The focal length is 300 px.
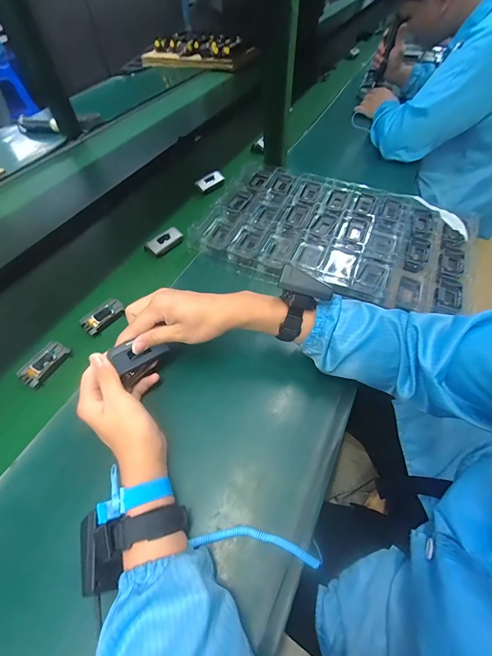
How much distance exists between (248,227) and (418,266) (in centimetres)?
32.5

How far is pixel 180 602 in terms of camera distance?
0.848ft

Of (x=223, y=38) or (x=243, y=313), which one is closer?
(x=243, y=313)

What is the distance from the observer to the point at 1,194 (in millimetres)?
916

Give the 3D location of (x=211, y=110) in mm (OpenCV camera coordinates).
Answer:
(-144, -902, 1264)

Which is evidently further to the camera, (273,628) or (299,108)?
(299,108)

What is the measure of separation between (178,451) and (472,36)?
1.04m

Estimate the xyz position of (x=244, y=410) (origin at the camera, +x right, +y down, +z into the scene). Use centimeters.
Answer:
(-0.2, 12.8, 46.9)

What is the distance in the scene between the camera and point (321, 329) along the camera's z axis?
38.6 cm

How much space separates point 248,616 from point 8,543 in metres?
0.27

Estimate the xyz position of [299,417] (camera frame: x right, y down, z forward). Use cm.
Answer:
(8.2, 13.6, 46.3)

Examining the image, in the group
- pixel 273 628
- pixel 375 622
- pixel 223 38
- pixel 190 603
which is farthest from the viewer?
pixel 223 38

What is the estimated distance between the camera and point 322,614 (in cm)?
42.4

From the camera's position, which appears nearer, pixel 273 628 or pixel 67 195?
pixel 273 628

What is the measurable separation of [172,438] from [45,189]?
0.99m

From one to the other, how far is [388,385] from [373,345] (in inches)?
2.93

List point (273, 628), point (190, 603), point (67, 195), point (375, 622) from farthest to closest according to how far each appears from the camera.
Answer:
point (67, 195), point (375, 622), point (273, 628), point (190, 603)

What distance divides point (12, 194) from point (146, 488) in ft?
3.40

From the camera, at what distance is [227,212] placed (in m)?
0.62

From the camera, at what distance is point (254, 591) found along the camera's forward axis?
320 millimetres

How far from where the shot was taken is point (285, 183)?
69.3cm

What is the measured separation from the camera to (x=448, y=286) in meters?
0.53

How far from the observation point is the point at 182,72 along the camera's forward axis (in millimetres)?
1371
